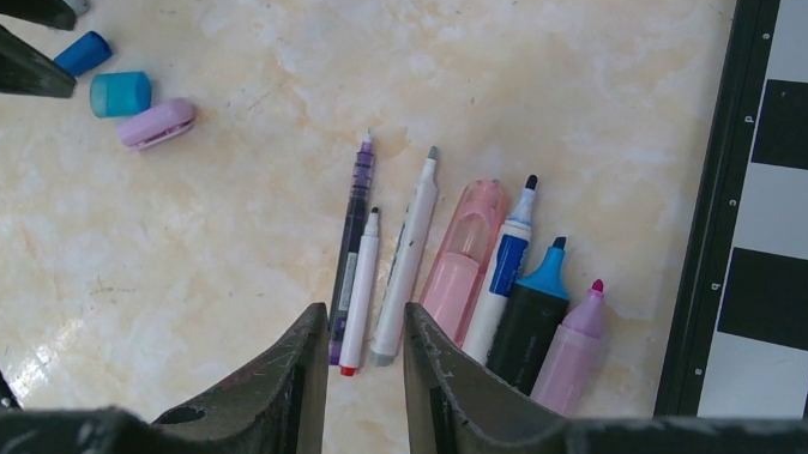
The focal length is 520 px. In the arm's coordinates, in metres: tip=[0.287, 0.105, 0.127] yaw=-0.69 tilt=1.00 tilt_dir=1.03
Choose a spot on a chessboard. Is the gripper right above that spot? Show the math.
Chessboard: at (777, 353)
Where the gripper would land: (423, 310)
Offset right in the image: about 0.146 m
Offset up in the image: about -0.016 m
Image right, in the arm's axes = (cos(yaw), sin(yaw)) = (cos(-0.69), sin(-0.69)) = (0.771, -0.637)
Image up, in the arm's axes = (-sin(yaw), cos(yaw)) = (0.637, 0.771)
Move = offset right * image right + offset up * image up = 0.146 * (0.771, -0.637) + (-0.016) * (0.637, 0.771) = (0.102, -0.105) m
New position = tip + move = (0.287, 0.105) + (0.102, -0.105) = (0.389, 0.000) m
Distance to move = sqrt(0.102^2 + (-0.105)^2) = 0.146 m
Lined up (within 0.02 m)? 0.146 >= 0.02, so no
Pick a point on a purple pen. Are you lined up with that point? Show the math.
Purple pen: at (356, 211)
Where the gripper would land: (423, 310)
Offset right in the image: about -0.033 m
Offset up in the image: about 0.051 m
Image right, in the arm's axes = (cos(yaw), sin(yaw)) = (cos(-0.69), sin(-0.69)) = (0.771, -0.637)
Image up, in the arm's axes = (-sin(yaw), cos(yaw)) = (0.637, 0.771)
Move = offset right * image right + offset up * image up = -0.033 * (0.771, -0.637) + 0.051 * (0.637, 0.771) = (0.007, 0.060) m
New position = tip + move = (0.287, 0.105) + (0.007, 0.060) = (0.294, 0.165) m
Distance to move = sqrt(0.007^2 + 0.060^2) = 0.060 m
Lined up (within 0.02 m)? 0.060 >= 0.02, so no
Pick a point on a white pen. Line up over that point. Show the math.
White pen: at (385, 345)
Where the gripper would land: (423, 310)
Offset right in the image: about -0.017 m
Offset up in the image: about -0.017 m
Image right, in the arm's axes = (cos(yaw), sin(yaw)) = (cos(-0.69), sin(-0.69)) = (0.771, -0.637)
Image up, in the arm's axes = (-sin(yaw), cos(yaw)) = (0.637, 0.771)
Move = offset right * image right + offset up * image up = -0.017 * (0.771, -0.637) + (-0.017) * (0.637, 0.771) = (-0.024, -0.002) m
New position = tip + move = (0.287, 0.105) + (-0.024, -0.002) = (0.263, 0.103) m
Distance to move = sqrt((-0.024)^2 + (-0.002)^2) = 0.024 m
Lined up before the move (within 0.02 m)? 0.024 >= 0.02, so no
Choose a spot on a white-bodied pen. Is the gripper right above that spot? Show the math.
White-bodied pen: at (516, 229)
Where the gripper would land: (423, 310)
Offset right in the image: about 0.046 m
Offset up in the image: about 0.038 m
Image right, in the arm's axes = (cos(yaw), sin(yaw)) = (cos(-0.69), sin(-0.69)) = (0.771, -0.637)
Image up, in the arm's axes = (-sin(yaw), cos(yaw)) = (0.637, 0.771)
Move = offset right * image right + offset up * image up = 0.046 * (0.771, -0.637) + 0.038 * (0.637, 0.771) = (0.060, 0.000) m
New position = tip + move = (0.287, 0.105) + (0.060, 0.000) = (0.347, 0.105) m
Distance to move = sqrt(0.060^2 + 0.000^2) = 0.060 m
Lined up (within 0.02 m)? 0.060 >= 0.02, so no
